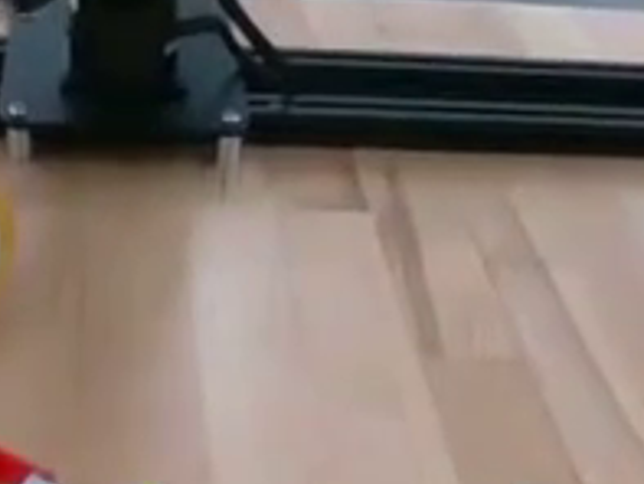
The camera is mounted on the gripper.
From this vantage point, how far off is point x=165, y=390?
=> Approximately 41.8 cm.
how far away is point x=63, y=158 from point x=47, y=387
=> It's about 16.6 cm.
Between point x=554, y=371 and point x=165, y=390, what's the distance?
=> The distance is about 16.8 cm.
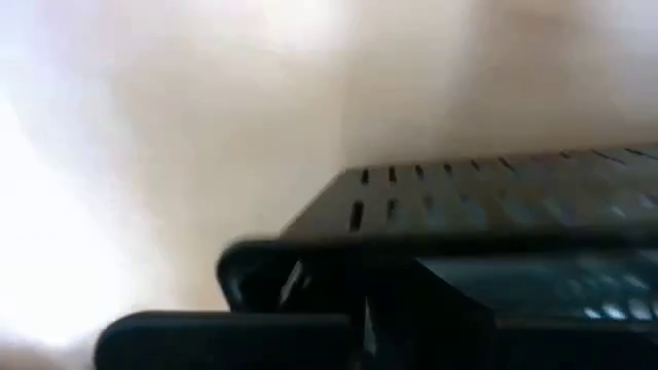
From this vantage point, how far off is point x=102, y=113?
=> Approximately 10.3 cm.
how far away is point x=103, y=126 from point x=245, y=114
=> It's about 4.8 cm.
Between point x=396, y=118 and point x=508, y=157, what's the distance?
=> The distance is about 3.5 cm.
